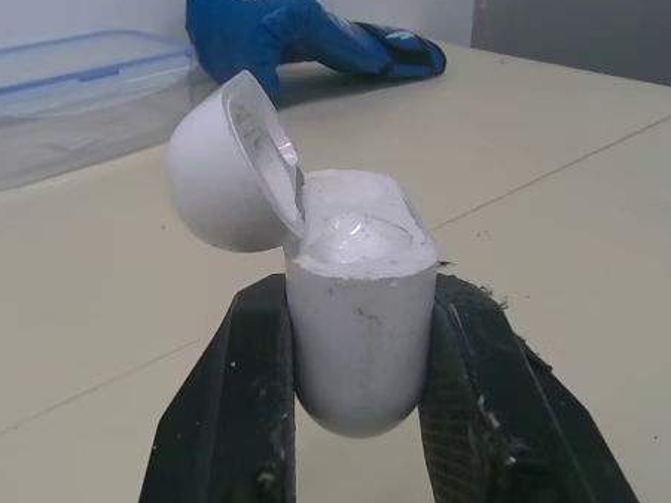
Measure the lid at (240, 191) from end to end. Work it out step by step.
Real size: about 2.0 cm
Edges: (199, 105), (268, 249)
Apparent size = sqrt((268 - 199)^2 + (249 - 105)^2) = 160 px
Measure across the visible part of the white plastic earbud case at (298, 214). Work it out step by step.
Real size: about 4.9 cm
Edges: (217, 90), (417, 397)
Apparent size = sqrt((417 - 217)^2 + (397 - 90)^2) = 366 px
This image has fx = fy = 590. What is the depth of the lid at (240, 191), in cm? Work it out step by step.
Distance from the camera = focal length * real size / apparent size = 590 * 2.0 / 160 = 7.4 cm
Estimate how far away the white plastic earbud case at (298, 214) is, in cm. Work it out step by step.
Distance from the camera = focal length * real size / apparent size = 590 * 4.9 / 366 = 7.9 cm
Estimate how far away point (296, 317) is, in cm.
7.8
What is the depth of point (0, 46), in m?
0.525
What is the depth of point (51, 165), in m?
0.446
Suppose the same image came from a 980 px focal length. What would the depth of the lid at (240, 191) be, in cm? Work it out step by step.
Distance from the camera = focal length * real size / apparent size = 980 * 2.0 / 160 = 12.2 cm
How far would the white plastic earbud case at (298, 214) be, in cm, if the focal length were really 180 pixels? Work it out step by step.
Distance from the camera = focal length * real size / apparent size = 180 * 4.9 / 366 = 2.4 cm
